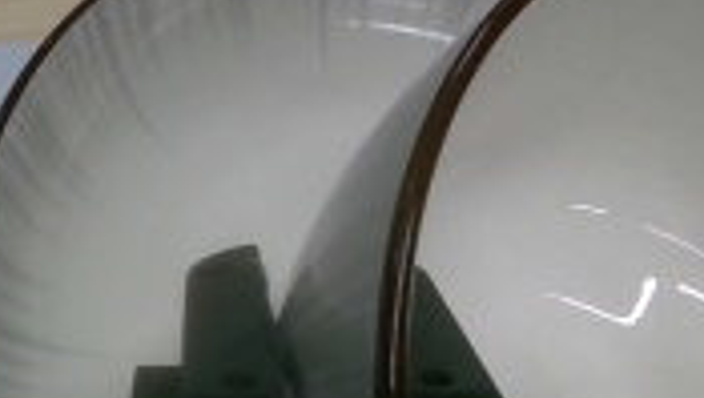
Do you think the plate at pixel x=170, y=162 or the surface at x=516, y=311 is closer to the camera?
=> surface at x=516, y=311
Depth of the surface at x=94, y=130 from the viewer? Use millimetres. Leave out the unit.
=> 152
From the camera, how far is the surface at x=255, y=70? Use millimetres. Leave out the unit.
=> 181
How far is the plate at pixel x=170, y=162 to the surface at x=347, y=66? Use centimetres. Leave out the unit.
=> 4.8
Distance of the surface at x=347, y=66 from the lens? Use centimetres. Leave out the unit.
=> 19.3
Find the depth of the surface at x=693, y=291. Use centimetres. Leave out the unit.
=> 13.2
